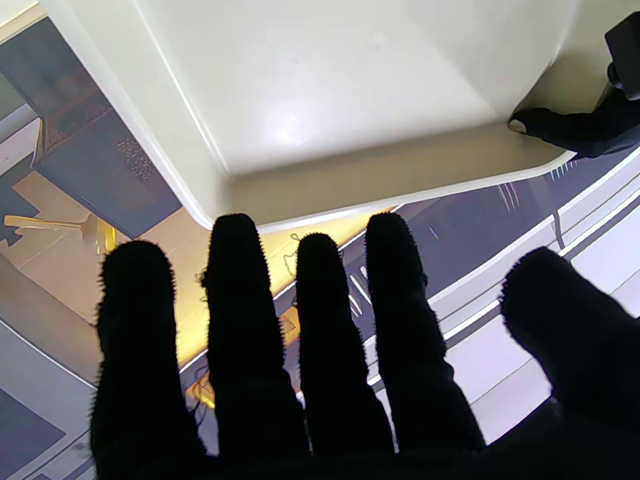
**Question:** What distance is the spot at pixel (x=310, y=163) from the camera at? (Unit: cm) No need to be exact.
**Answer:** I'd say 35 cm.

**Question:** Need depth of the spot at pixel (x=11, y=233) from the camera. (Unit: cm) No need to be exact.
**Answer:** Close to 47 cm.

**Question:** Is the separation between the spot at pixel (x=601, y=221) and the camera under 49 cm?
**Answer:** Nope

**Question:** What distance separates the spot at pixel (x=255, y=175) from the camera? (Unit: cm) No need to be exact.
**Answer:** Around 35 cm.

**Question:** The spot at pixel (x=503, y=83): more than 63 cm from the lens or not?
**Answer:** Nope

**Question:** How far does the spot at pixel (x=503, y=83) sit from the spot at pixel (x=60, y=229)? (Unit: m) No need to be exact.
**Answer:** Best guess: 0.54 m.

